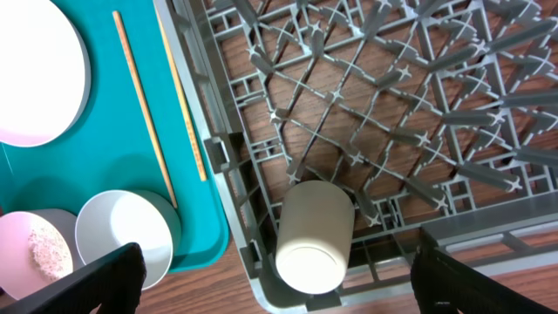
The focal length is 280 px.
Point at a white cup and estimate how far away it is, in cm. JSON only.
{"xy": [315, 235], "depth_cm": 21.7}
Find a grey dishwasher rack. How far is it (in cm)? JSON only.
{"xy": [393, 104], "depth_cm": 29.4}
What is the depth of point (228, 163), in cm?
24.9
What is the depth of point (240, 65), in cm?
31.7
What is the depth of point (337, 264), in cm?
21.5
